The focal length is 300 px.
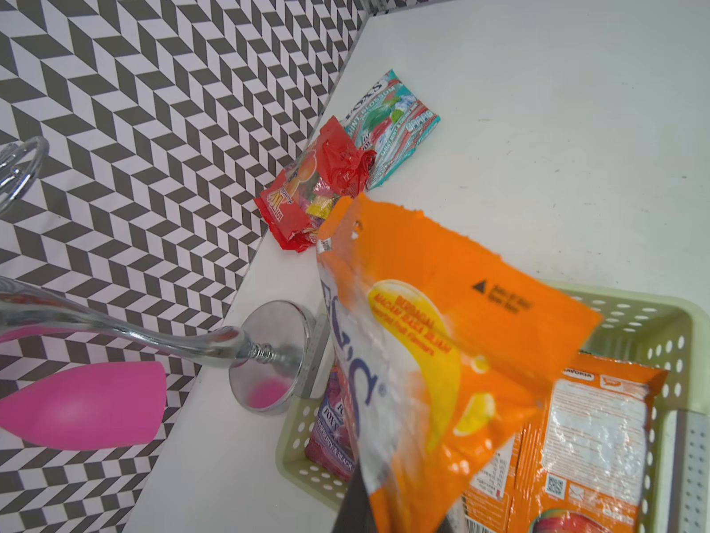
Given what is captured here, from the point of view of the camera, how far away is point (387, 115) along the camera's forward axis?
435mm

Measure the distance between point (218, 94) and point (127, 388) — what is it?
1.210 feet

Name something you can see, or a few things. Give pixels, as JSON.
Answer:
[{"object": "orange candy bag", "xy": [456, 332]}]

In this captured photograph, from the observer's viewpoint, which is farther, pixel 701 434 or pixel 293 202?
pixel 293 202

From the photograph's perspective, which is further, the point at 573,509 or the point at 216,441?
the point at 216,441

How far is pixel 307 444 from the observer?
0.291 metres

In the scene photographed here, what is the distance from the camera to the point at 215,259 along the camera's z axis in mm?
494

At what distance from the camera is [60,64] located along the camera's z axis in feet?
1.100

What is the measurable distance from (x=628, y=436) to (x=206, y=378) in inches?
20.30

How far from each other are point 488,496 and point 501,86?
44.8 centimetres

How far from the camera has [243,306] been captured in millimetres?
497

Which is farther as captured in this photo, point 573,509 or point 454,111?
point 454,111

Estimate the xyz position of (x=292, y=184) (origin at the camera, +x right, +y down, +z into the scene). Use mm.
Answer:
(-83, -104, 429)

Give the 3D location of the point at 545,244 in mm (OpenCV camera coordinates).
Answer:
(203, -22, 305)

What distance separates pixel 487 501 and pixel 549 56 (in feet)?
1.584

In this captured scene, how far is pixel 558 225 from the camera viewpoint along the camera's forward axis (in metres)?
0.305

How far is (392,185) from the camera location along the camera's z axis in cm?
43.5

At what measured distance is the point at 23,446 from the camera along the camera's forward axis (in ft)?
1.190
